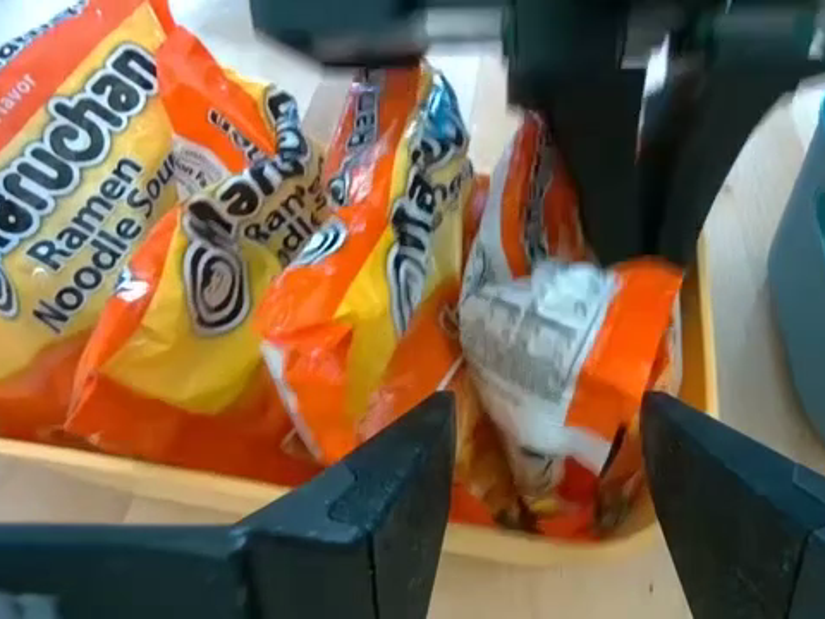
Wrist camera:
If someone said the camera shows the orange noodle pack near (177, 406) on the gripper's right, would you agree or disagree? disagree
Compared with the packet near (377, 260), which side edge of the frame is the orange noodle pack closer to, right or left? left
